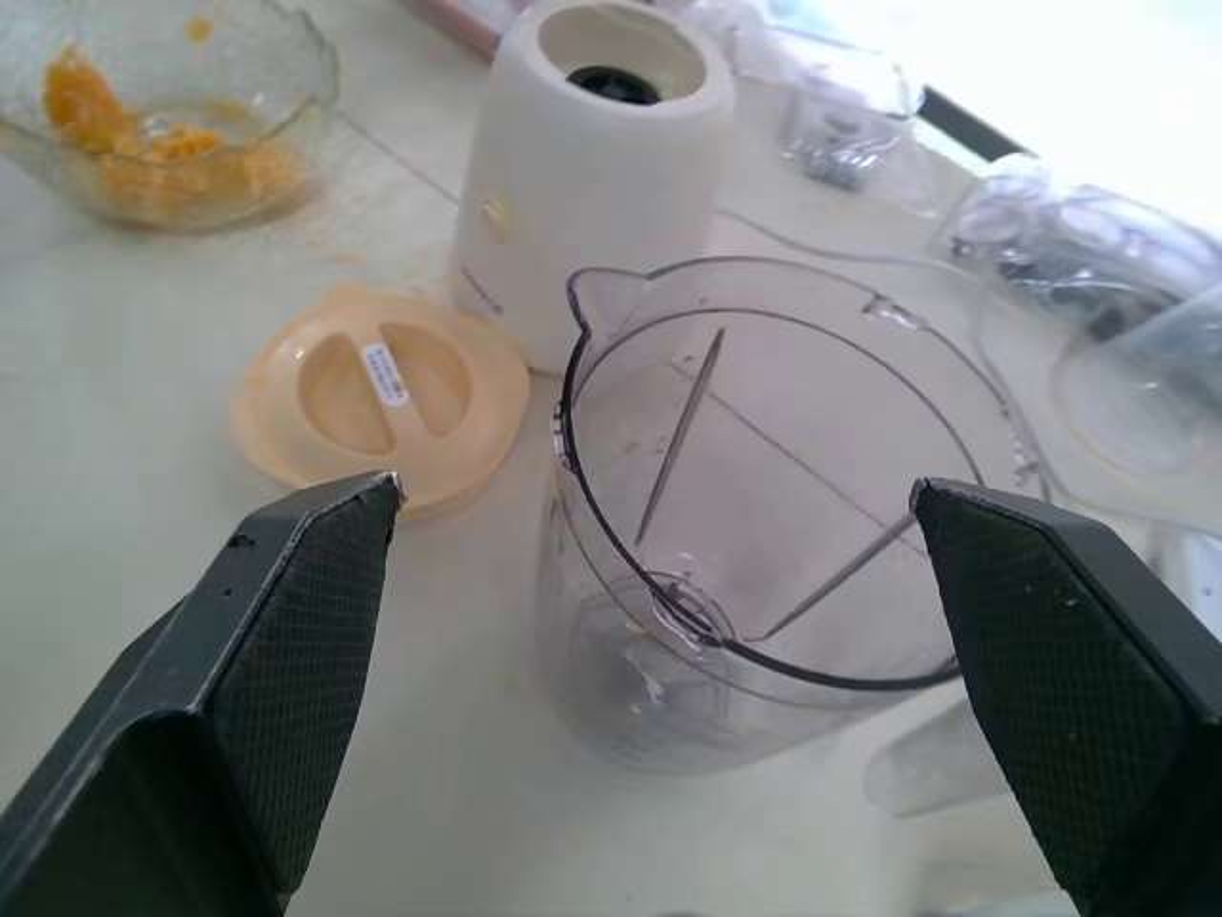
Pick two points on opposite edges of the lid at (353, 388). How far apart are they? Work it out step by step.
Actual size ≈ 12.1 cm
Edges: (266, 348), (502, 456)
Size in the image = √((502 − 266)² + (456 − 348)²) = 260 px
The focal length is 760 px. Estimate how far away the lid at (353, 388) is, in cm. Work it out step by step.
Depth = focal length × actual size / size in the image = 760 × 12.1 / 260 = 35.4 cm
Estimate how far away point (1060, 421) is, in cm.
47.8
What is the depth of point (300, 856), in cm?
6.8
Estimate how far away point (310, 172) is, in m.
0.422
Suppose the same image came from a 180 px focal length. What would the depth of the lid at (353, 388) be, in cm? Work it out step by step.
Depth = focal length × actual size / size in the image = 180 × 12.1 / 260 = 8.4 cm
